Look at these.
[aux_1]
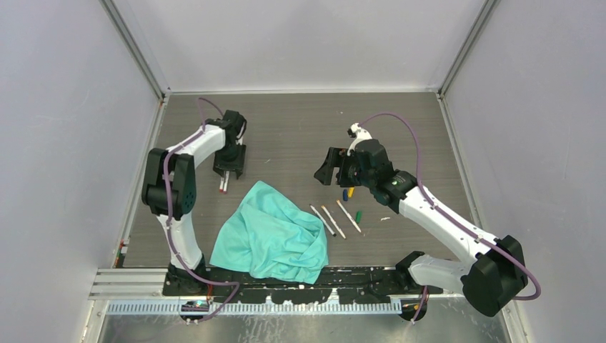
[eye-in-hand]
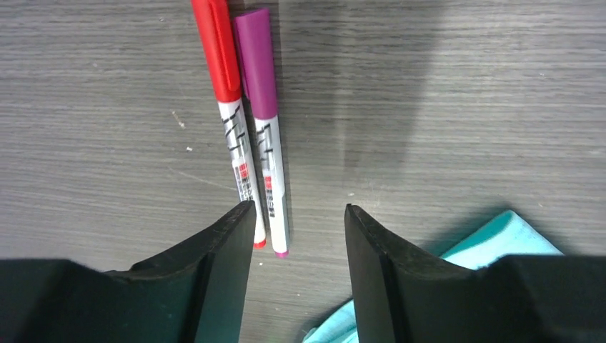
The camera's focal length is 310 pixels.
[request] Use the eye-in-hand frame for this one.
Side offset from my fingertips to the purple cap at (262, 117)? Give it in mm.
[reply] left by 14
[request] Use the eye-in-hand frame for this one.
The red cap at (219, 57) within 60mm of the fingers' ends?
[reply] No.
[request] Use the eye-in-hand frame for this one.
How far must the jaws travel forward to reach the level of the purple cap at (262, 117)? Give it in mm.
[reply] 18
